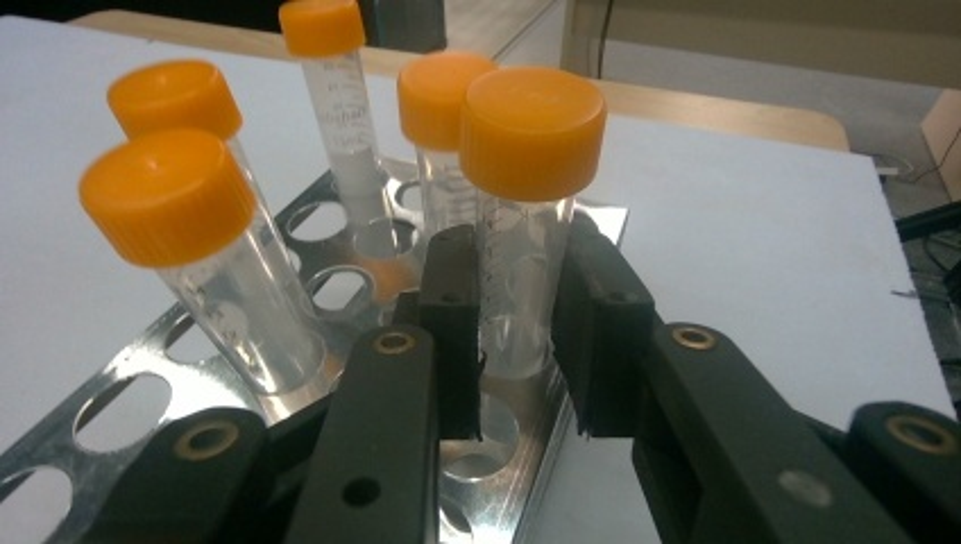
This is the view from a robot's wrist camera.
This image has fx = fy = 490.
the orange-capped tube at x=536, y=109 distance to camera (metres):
0.059
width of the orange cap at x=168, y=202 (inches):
0.8
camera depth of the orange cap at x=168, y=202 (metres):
0.067
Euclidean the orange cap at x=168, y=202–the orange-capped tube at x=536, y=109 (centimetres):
5.1
